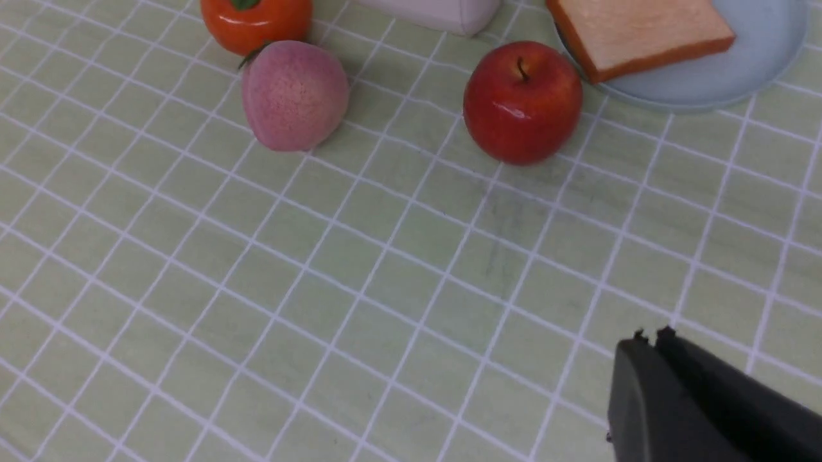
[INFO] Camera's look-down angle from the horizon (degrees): 64
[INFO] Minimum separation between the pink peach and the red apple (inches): 4
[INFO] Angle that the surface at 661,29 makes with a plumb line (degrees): 75
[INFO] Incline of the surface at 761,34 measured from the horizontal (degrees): 7
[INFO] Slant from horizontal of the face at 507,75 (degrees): 3
